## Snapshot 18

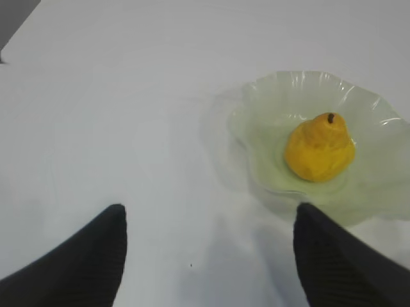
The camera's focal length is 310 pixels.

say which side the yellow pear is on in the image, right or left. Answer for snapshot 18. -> right
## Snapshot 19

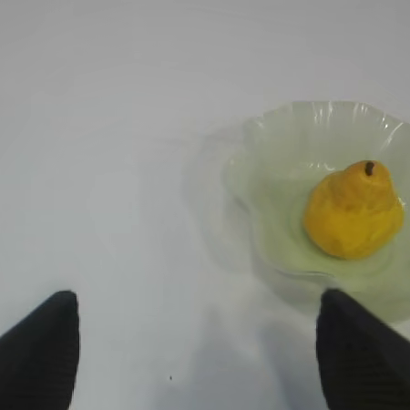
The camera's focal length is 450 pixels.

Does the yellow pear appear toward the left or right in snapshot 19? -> right
